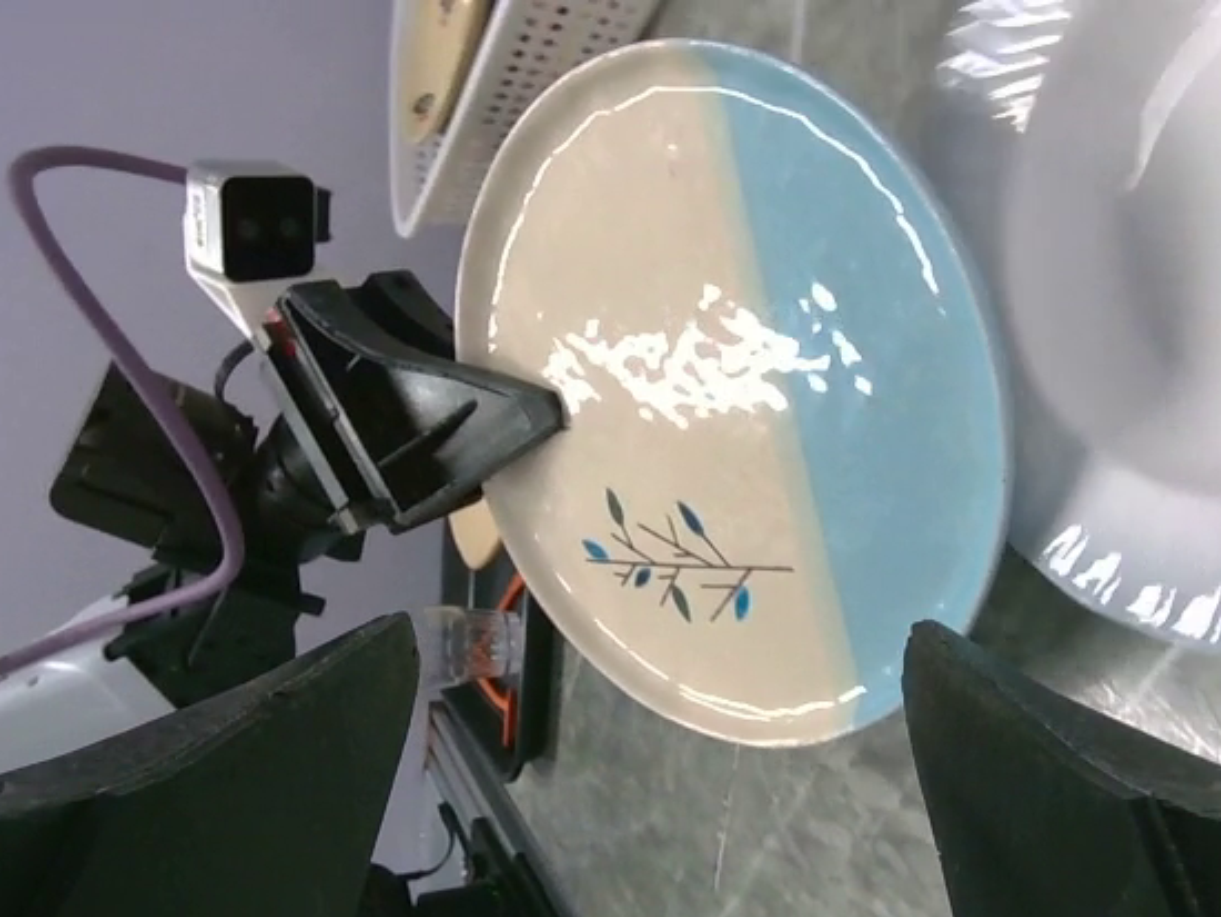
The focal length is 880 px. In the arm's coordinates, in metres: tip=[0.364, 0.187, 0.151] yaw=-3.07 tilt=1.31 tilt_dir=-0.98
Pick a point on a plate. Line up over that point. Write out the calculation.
Plate: at (704, 254)
Going straight down, the gripper lands at: (1164, 635)
Error right in the picture ≈ -0.068 m
Error up in the picture ≈ 0.105 m
Picture right, in the arm's axes = (cos(yaw), sin(yaw)) = (cos(-3.07), sin(-3.07)) = (-0.997, -0.072)
Picture up, in the arm's axes = (-sin(yaw), cos(yaw)) = (0.072, -0.997)
Move = error right × picture right + error up × picture up = -0.068 × (-0.997, -0.072) + 0.105 × (0.072, -0.997) = (0.075, -0.100) m
Target = tip + move = (0.364, 0.187) + (0.075, -0.100) = (0.439, 0.087) m
Distance to move = √(0.075² + (-0.100)²) = 0.125 m
Lined up already (within 0.02 m)? 0.125 ≥ 0.02, so no
